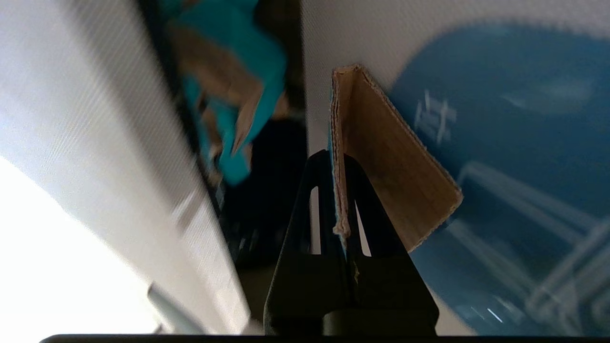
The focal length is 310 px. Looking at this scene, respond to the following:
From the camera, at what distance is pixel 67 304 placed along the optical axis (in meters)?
0.655

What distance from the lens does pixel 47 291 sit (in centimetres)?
61.5

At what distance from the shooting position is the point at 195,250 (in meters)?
0.156

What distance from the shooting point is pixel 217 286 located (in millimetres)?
183
